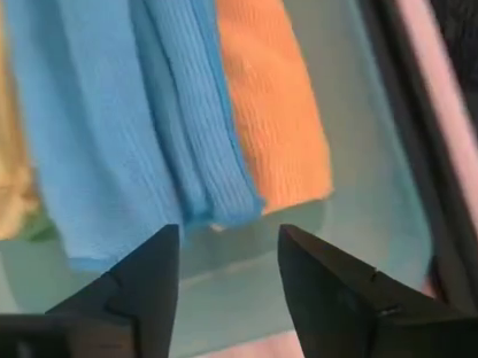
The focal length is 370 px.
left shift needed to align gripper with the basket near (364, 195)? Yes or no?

No

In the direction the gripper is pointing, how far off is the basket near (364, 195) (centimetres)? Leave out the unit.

8.0

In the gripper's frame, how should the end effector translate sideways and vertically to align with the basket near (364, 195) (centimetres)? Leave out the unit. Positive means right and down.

(7.7, 2.2)

